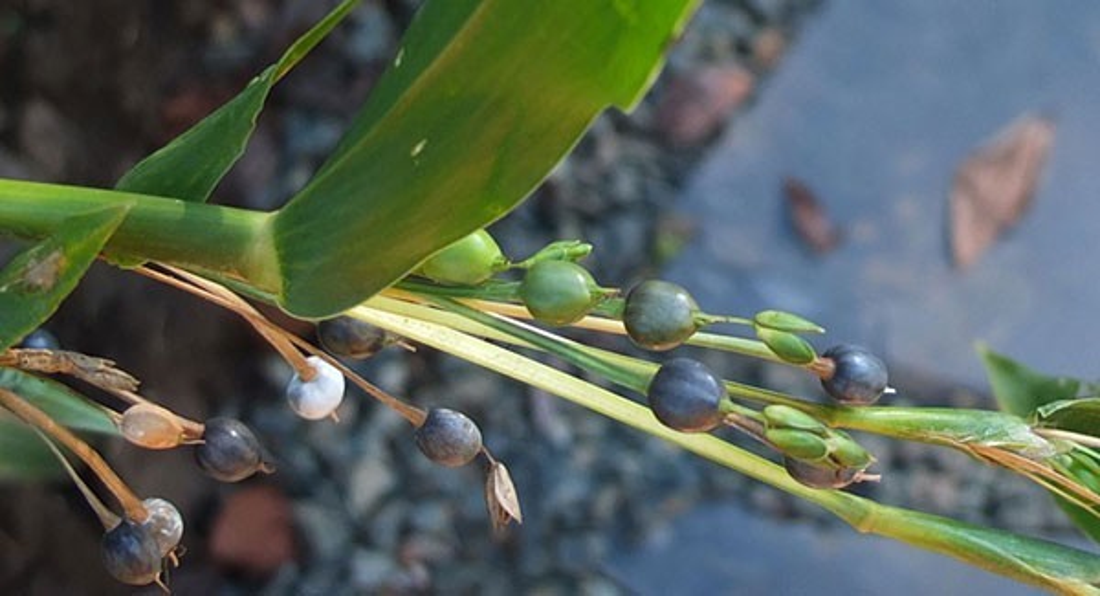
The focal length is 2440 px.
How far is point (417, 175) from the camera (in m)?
0.282
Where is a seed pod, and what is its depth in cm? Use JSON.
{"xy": [466, 261], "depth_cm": 28.2}
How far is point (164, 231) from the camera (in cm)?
28.4
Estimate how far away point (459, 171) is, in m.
0.277
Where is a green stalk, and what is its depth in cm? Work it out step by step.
Position in the image: (943, 426)
Edges: (813, 411), (1053, 446)
Apparent size = √((1053 - 813)² + (446 - 411)²) = 243 px
True size ≈ 2.8 cm
Depth = focal length × true size / apparent size = 2440 × 2.8 / 243 = 28.1 cm
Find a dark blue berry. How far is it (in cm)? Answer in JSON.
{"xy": [686, 397], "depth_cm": 27.8}
